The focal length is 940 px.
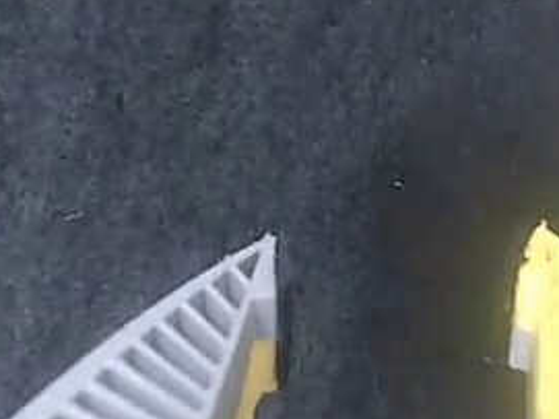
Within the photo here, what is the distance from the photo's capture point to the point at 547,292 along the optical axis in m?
0.12

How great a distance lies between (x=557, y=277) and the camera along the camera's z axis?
125 millimetres

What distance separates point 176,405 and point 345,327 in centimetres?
4.9

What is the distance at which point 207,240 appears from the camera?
14.7 cm

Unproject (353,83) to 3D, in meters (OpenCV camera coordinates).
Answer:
(0.011, -0.019, 0.141)

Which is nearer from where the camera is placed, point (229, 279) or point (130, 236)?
point (229, 279)

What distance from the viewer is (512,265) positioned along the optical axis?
14.3 cm

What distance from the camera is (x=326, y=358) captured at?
147 mm

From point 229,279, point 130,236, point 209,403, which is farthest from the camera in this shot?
point 130,236

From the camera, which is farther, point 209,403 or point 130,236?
point 130,236

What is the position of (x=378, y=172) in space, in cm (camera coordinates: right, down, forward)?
(1.5, -0.6, 14.3)

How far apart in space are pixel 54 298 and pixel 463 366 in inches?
2.51

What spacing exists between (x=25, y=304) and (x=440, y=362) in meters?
0.06

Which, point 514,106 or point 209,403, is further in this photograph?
point 514,106

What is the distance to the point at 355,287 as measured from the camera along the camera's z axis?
0.15 metres

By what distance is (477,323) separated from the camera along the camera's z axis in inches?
5.68

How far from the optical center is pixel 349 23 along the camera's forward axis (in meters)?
0.14

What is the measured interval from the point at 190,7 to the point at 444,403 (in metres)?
0.07

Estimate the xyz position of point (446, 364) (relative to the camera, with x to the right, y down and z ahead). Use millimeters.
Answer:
(26, 24, 146)

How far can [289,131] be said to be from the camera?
14.3 centimetres

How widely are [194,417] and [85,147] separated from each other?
6.0cm

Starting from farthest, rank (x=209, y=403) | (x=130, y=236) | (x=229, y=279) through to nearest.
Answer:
(x=130, y=236), (x=229, y=279), (x=209, y=403)
